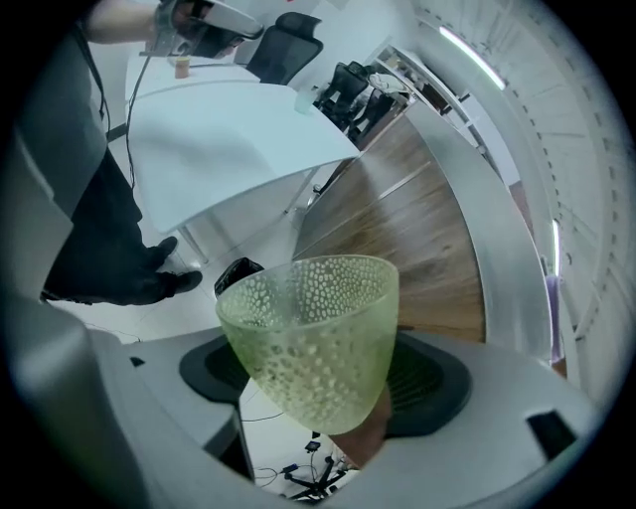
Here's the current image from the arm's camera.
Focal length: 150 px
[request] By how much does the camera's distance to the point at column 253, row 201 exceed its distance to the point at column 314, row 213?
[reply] 19.3 cm.
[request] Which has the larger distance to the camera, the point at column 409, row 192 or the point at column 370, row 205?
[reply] The point at column 370, row 205.
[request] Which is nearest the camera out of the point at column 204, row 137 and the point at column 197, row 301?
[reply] The point at column 204, row 137.
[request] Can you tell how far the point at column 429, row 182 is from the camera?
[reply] 24.4 cm.
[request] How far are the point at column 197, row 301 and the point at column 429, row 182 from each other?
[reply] 118.9 cm.
